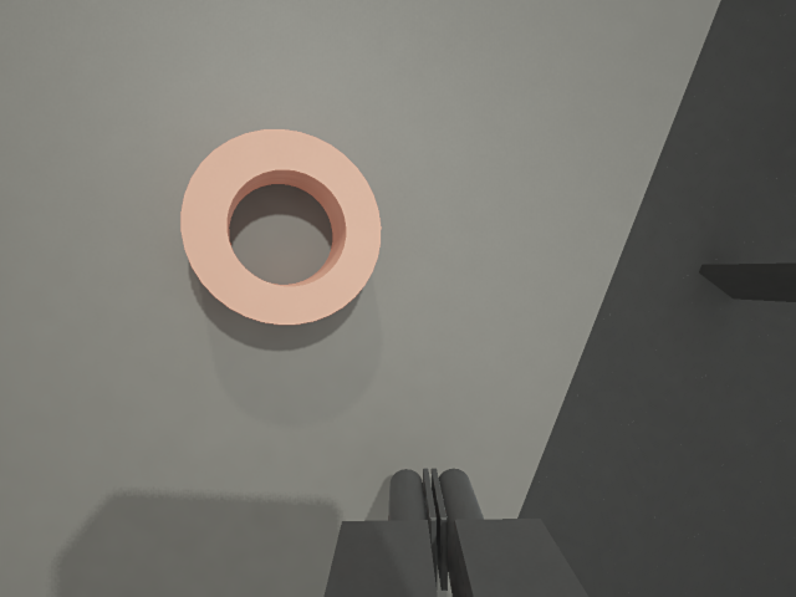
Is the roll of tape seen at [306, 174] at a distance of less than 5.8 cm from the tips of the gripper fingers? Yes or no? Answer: No
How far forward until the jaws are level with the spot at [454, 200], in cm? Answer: Roughly 1.6 cm
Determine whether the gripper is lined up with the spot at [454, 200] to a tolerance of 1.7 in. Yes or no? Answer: No
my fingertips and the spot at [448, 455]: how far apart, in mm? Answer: Roughly 22 mm
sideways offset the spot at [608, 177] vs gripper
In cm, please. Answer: Right: 8.2 cm
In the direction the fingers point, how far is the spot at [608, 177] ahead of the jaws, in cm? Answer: Roughly 4.3 cm
